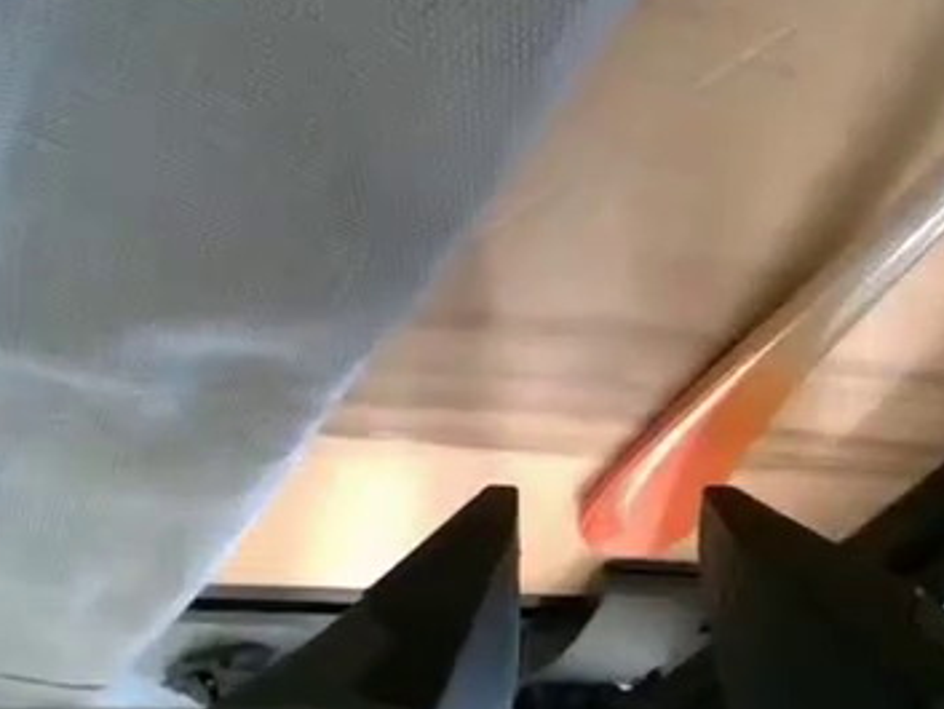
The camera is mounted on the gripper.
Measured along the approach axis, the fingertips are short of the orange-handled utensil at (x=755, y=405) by 1.6 centimetres.
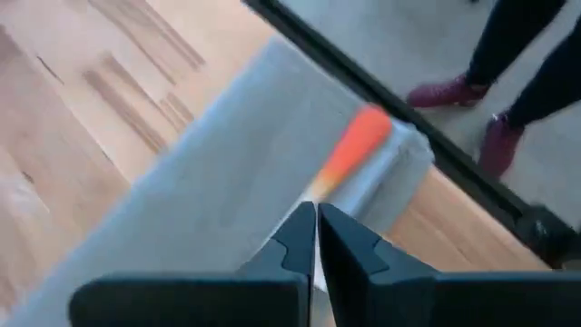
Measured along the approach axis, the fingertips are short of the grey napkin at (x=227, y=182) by 6.4 centimetres.
